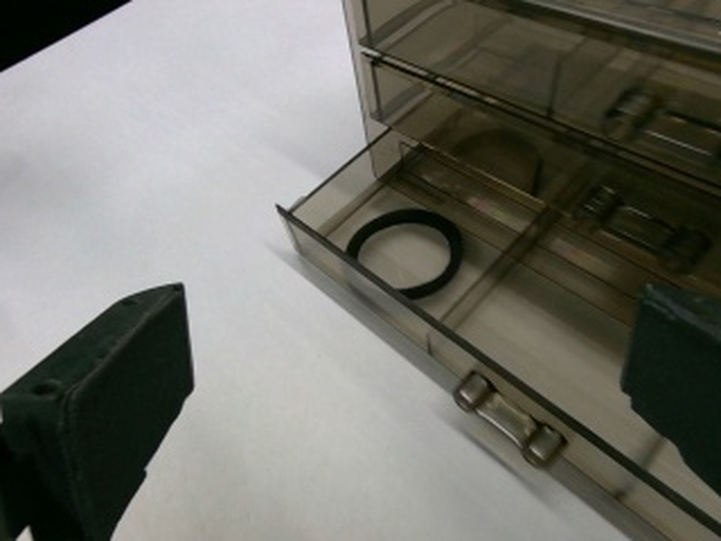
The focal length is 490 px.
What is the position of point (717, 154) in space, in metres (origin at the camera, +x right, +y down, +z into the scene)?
(0.078, -0.025, 0.105)

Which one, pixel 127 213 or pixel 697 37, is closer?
pixel 697 37

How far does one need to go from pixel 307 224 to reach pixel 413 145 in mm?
59

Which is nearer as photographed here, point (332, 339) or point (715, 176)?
point (715, 176)

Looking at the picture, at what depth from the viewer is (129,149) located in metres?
0.291

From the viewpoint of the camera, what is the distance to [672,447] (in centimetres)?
15.3

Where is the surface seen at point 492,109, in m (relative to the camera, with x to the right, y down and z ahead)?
(0.042, -0.052, 0.157)

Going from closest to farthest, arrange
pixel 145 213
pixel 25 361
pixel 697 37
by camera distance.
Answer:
pixel 697 37 → pixel 25 361 → pixel 145 213

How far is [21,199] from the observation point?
281 millimetres

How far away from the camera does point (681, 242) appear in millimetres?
132

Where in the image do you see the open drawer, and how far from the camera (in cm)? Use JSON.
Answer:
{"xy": [517, 339], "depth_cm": 18.3}

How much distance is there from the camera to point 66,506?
61mm

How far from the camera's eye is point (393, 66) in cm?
17.7

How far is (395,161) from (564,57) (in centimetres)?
10.6

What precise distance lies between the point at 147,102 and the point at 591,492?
32.2cm

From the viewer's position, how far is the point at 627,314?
17.9 centimetres

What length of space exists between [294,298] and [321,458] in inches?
2.70

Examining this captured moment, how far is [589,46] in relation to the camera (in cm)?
12.0
